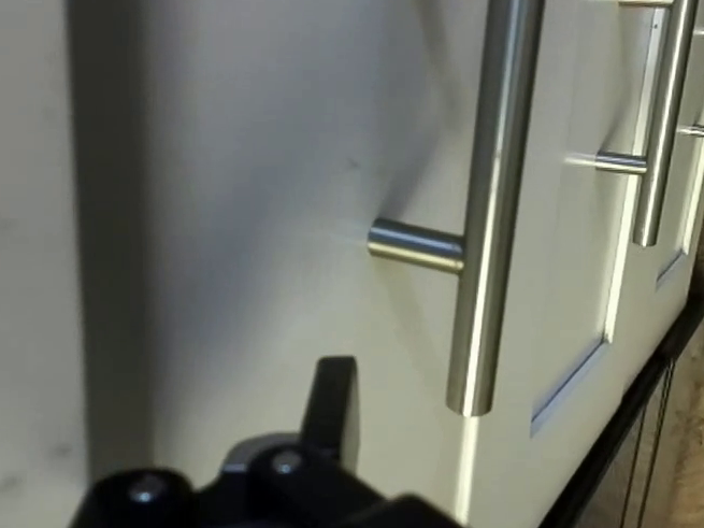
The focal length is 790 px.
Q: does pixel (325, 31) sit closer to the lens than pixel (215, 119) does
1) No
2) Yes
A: 1
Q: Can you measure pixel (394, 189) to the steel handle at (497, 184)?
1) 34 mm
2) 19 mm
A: 1
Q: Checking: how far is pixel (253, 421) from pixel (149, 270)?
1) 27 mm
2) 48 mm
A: 2
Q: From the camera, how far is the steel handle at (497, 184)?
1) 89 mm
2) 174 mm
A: 2
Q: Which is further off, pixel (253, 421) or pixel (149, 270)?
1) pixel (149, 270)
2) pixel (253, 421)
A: 2
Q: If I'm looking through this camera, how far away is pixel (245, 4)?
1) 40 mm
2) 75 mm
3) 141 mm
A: 3
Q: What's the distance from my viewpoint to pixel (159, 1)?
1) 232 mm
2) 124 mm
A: 2
